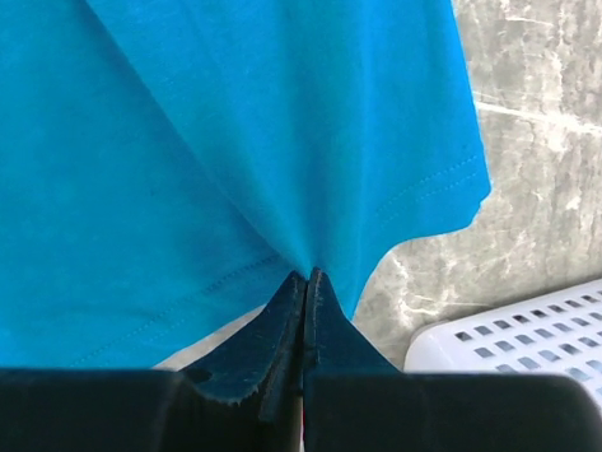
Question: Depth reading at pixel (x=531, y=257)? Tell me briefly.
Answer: It's 23.8 centimeters away.

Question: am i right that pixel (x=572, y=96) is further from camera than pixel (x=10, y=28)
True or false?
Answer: True

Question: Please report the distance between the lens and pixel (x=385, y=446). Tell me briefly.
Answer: It's roughly 3.1 centimeters from the lens.

